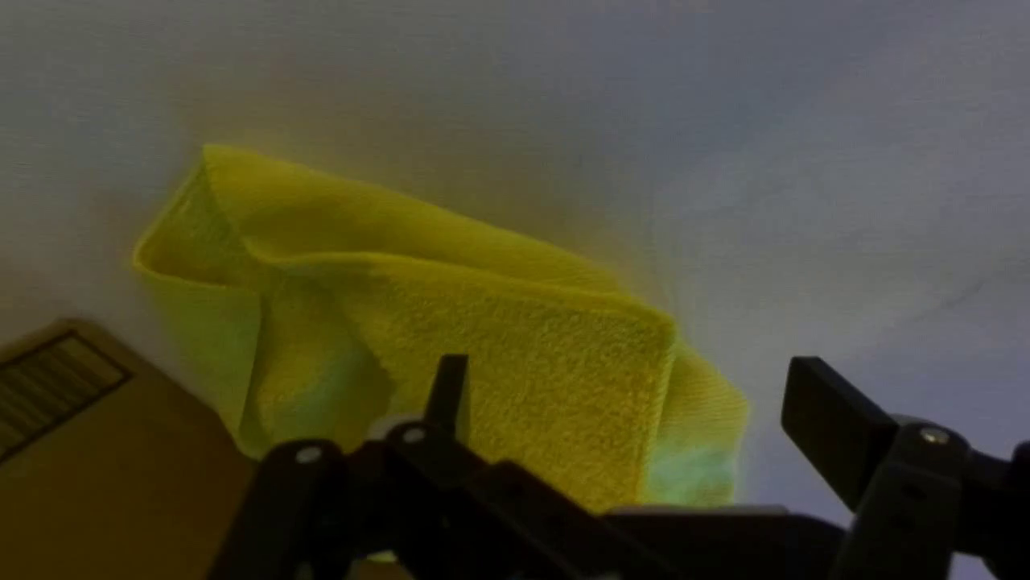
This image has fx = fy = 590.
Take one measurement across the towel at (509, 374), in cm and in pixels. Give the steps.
Real size ≈ 26.4 cm
Edge pixels: (142, 274), (740, 438)
Size in pixels = √((740 - 142)² + (438 - 274)²) = 620 px
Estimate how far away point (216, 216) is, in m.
0.254
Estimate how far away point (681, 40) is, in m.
0.207
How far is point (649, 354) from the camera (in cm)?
20.5
